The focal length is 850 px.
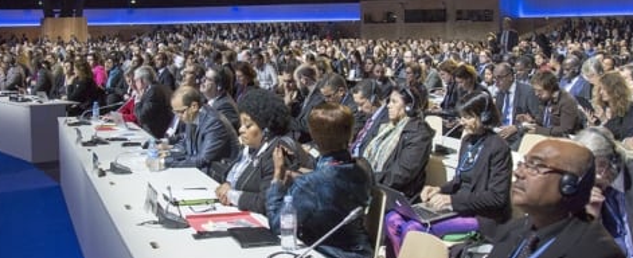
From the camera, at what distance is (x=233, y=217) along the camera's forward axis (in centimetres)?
382

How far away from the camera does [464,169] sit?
4.46 meters

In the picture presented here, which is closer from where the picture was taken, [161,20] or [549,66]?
[549,66]

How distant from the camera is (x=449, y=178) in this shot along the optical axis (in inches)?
201

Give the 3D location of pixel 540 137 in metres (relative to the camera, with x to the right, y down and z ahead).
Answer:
(1.36, 0.05, 5.14)

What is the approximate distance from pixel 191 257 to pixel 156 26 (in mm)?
28801

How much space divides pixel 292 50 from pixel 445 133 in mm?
6858

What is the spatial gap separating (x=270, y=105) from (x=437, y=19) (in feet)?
70.1

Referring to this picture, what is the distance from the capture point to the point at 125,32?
1250 inches

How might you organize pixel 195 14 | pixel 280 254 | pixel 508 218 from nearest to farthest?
1. pixel 280 254
2. pixel 508 218
3. pixel 195 14

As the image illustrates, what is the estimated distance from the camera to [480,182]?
4.26 metres

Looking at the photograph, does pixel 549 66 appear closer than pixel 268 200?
No

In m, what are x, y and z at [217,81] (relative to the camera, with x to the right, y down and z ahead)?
(-0.73, -0.35, 6.23)

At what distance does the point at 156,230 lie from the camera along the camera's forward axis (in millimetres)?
3579

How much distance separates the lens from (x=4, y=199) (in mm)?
7864

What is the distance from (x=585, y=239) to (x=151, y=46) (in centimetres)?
1881

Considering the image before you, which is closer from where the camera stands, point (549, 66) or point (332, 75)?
point (332, 75)

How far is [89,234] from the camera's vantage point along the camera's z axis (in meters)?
5.17

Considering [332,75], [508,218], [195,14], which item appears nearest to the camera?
[508,218]

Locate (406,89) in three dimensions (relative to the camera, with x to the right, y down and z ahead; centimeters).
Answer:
(54, -24, 510)

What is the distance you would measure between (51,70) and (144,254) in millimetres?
10470

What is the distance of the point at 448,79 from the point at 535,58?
3.60 m

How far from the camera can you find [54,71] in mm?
12225
